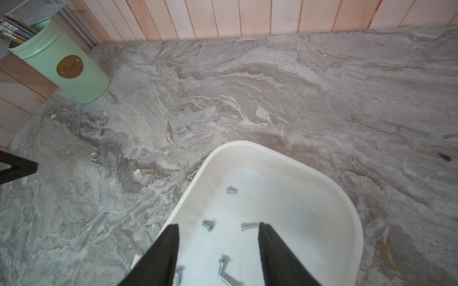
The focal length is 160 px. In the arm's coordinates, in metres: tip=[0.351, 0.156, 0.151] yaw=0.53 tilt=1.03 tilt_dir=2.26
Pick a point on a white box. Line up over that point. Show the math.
White box: pixel (248, 144)
Going straight down, the gripper lands at: (247, 239)
Offset right in the picture ≈ 0.016 m
Offset up in the picture ≈ 0.096 m
Picture right, in the arm's axes = (cos(yaw), sin(yaw)) = (cos(0.53), sin(0.53)) = (0.863, 0.506)
Picture up, in the arm's axes = (-sin(yaw), cos(yaw)) = (-0.506, 0.863)
Move = offset right × picture right + offset up × picture up = 0.016 × (0.863, 0.506) + 0.096 × (-0.506, 0.863) = (-0.035, 0.091) m
Target = tip + move = (0.351, 0.156) + (-0.035, 0.091) = (0.316, 0.247) m
Length of the move = √((-0.035)² + 0.091²) = 0.097 m
Already lined up (within 0.02 m)? 0.097 ≥ 0.02, so no
